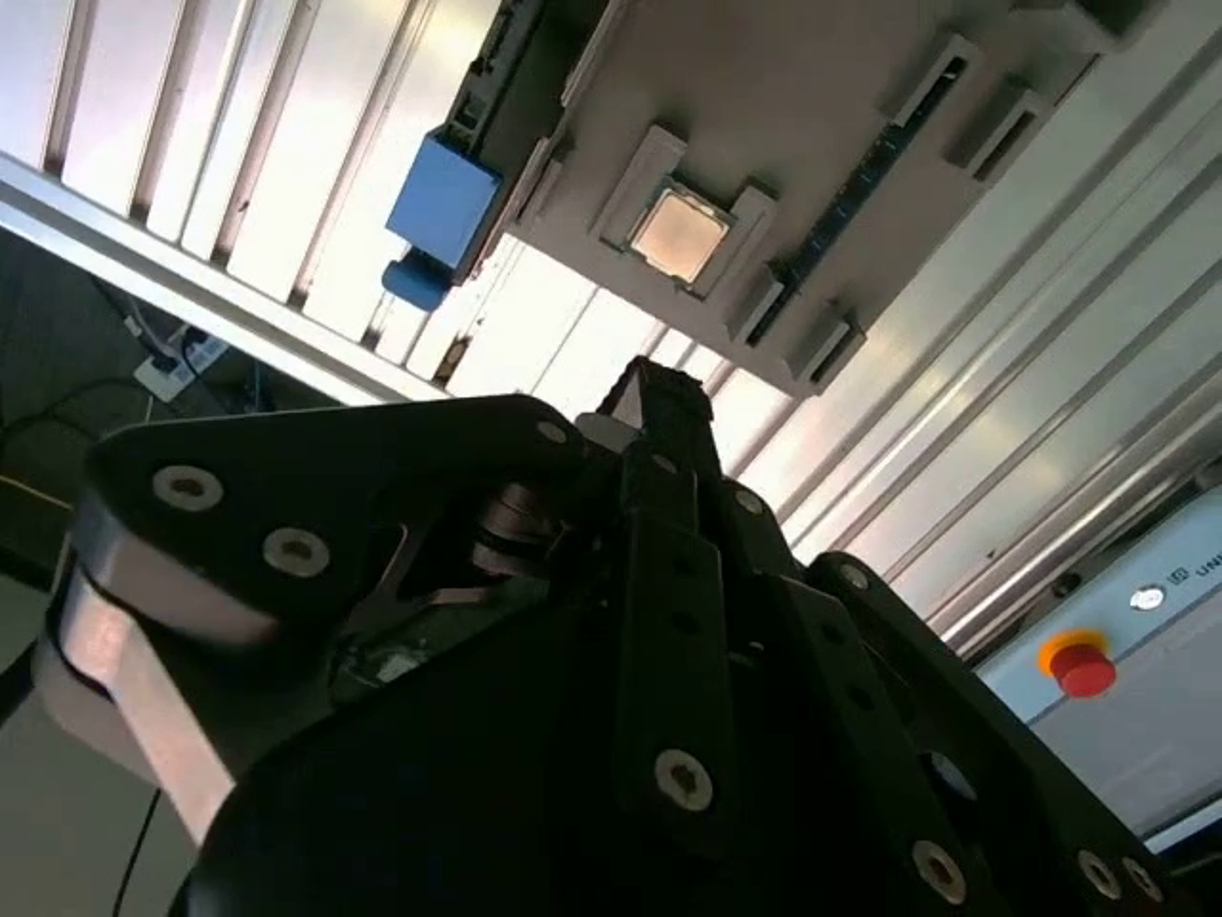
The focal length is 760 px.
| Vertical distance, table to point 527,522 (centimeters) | 26 |
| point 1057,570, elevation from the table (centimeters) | 0 |
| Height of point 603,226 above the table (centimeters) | 2 |
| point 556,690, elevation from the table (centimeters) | 30 |
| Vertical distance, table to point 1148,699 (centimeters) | 4 |
